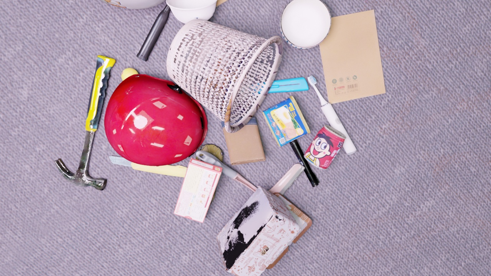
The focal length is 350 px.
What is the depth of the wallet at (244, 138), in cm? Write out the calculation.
Edges: (253, 117), (263, 160)
Real size parallel to the image plane ~ 10.7 cm
Size in pixels = sqrt((263 - 253)**2 + (160 - 117)**2) = 44 px
Depth = focal length * real size / size in pixels = 350 * 10.7 / 44 = 85.1 cm
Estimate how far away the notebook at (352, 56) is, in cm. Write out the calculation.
Edges: (344, 15), (358, 98)
Real size parallel to the image plane ~ 21.0 cm
Size in pixels = sqrt((358 - 344)**2 + (98 - 15)**2) = 84 px
Depth = focal length * real size / size in pixels = 350 * 21.0 / 84 = 87.5 cm
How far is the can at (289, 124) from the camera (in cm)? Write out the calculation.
Edges: (277, 103), (295, 139)
Real size parallel to the image plane ~ 9.8 cm
Size in pixels = sqrt((295 - 277)**2 + (139 - 103)**2) = 40 px
Depth = focal length * real size / size in pixels = 350 * 9.8 / 40 = 85.8 cm
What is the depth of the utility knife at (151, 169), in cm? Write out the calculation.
Edges: (110, 161), (186, 172)
Real size parallel to the image plane ~ 19.0 cm
Size in pixels = sqrt((186 - 110)**2 + (172 - 161)**2) = 77 px
Depth = focal length * real size / size in pixels = 350 * 19.0 / 77 = 86.4 cm
